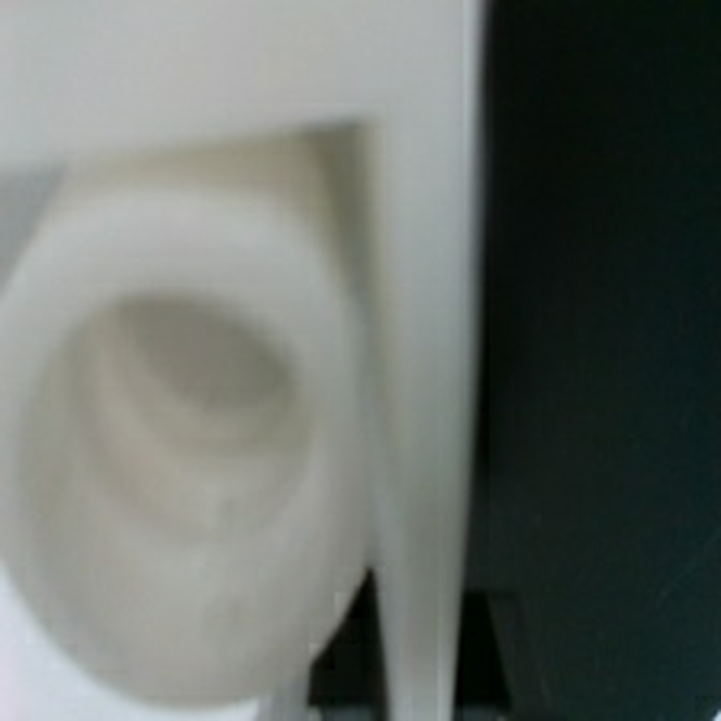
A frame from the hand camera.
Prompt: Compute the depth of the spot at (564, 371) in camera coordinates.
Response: 90 millimeters

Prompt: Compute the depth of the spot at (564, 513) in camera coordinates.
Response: 101 millimeters

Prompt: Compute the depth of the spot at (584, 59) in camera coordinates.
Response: 72 millimeters

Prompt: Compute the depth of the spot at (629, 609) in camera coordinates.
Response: 114 millimeters

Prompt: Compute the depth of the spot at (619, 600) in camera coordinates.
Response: 112 millimeters

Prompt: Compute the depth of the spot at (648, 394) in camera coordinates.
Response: 94 millimeters

